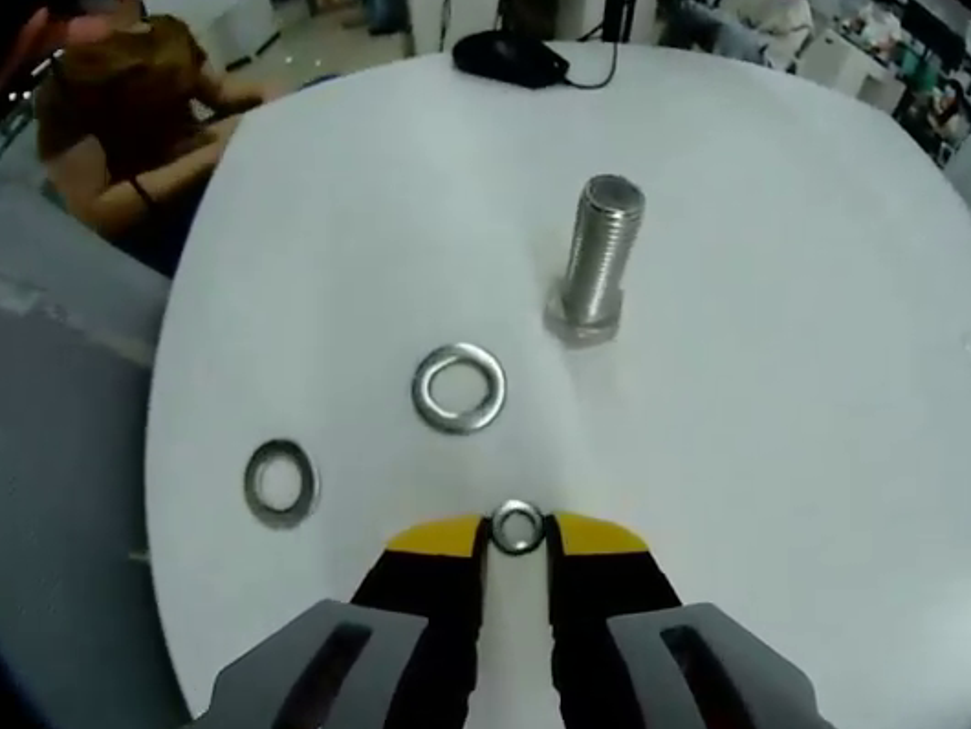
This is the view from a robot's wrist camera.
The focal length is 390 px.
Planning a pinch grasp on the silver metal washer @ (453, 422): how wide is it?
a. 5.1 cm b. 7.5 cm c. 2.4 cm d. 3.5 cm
d
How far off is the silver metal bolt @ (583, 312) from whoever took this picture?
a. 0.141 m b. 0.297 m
a
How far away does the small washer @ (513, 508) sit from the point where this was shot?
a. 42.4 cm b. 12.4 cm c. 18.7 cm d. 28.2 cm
b
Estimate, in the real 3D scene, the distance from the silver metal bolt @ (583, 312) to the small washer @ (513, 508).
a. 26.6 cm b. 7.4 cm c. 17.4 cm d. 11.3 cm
b
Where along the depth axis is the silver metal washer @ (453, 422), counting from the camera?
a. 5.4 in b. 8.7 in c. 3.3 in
a
